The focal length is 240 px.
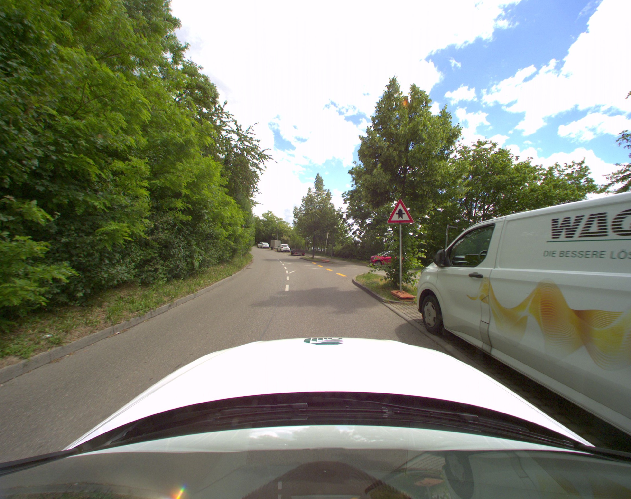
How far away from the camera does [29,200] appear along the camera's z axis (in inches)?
117

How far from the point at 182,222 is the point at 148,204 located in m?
1.76

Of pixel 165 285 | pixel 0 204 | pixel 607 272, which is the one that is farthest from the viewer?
pixel 165 285

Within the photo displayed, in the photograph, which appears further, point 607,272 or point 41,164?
point 41,164

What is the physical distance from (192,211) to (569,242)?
329 inches

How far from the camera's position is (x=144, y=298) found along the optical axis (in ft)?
18.0

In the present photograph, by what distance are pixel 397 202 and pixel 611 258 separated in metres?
7.32

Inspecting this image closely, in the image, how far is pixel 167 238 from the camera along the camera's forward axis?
641cm

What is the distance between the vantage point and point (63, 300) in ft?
12.9

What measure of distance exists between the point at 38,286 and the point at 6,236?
2.49ft

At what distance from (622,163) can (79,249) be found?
22981 mm

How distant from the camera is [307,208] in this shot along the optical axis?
2651 centimetres

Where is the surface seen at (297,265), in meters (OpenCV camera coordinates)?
(-1.82, 1.43, 19.39)

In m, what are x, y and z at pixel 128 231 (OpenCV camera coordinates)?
(-3.34, -0.28, 4.12)

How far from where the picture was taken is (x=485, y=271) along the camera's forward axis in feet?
9.40

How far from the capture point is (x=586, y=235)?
6.25ft

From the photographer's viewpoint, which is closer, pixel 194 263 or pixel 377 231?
pixel 194 263

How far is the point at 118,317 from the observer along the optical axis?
14.5 feet

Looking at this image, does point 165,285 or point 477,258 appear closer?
point 477,258

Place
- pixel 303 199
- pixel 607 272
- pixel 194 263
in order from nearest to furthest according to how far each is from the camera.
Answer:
pixel 607 272, pixel 194 263, pixel 303 199

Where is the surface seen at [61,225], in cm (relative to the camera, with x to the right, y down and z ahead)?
(-416, -36, 381)

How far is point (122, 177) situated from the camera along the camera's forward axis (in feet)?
14.5

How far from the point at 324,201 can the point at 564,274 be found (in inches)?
964
